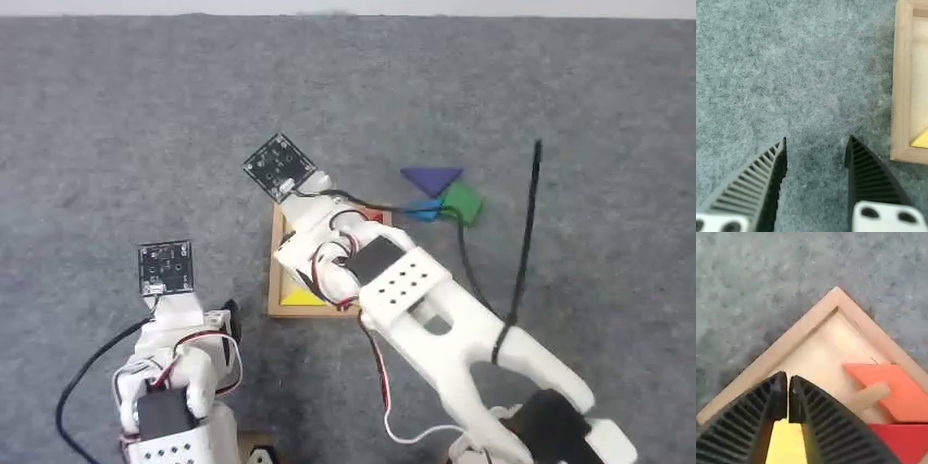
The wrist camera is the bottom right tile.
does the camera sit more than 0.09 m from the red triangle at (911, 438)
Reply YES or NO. YES
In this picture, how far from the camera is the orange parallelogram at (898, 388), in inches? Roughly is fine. 7 in
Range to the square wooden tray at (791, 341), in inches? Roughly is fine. 7 in
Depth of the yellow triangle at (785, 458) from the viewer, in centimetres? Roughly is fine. 18 cm
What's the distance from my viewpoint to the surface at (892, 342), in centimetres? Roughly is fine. 19 cm
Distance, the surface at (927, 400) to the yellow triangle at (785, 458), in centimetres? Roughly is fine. 9 cm
